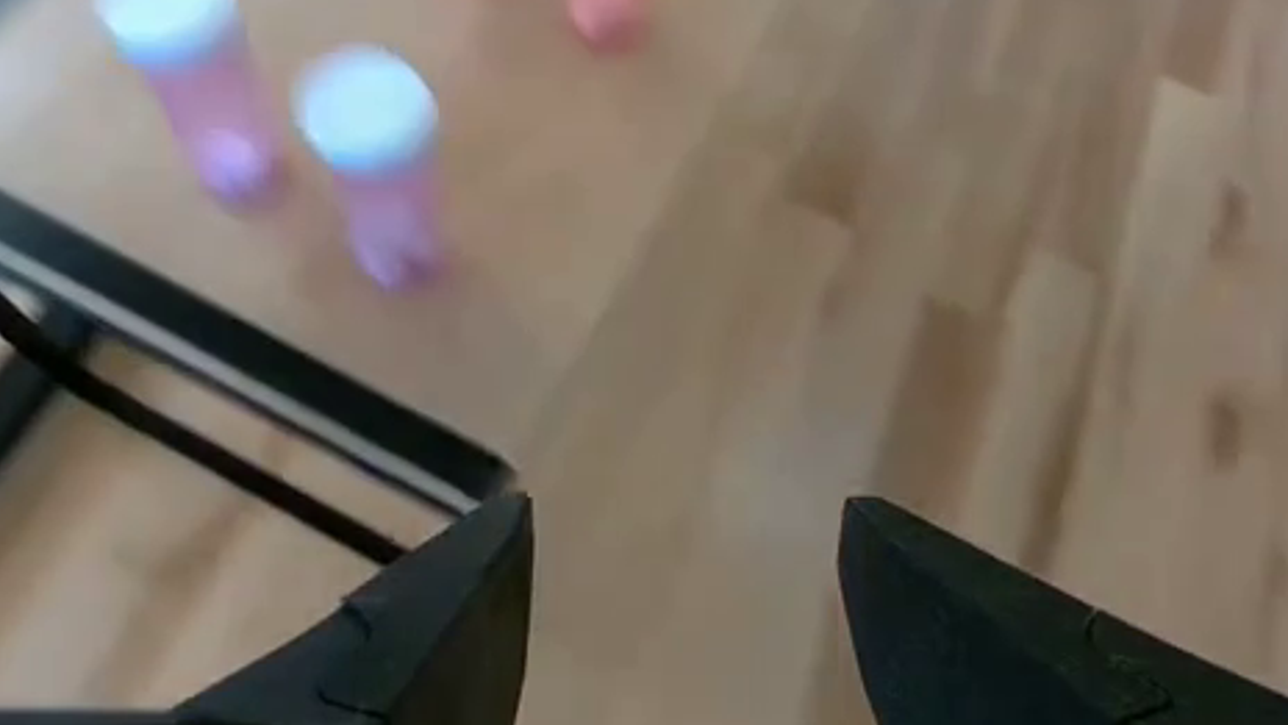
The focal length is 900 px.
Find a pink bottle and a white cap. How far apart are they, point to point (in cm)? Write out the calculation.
Pink bottle: at (167, 12), depth: about 18.5 cm
White cap: at (367, 106), depth: about 18.4 cm
Offset in the image plane: about 4.7 cm
Depth offset = 18.5 - 18.4 = 0.1 cm
Straight-line distance = sqrt(offset in the image plane^2 + depth offset^2) = sqrt(4.7^2 + 0.1^2) = 4.7 cm
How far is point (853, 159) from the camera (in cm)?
45.4
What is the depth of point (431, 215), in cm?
22.2
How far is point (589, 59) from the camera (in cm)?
27.3
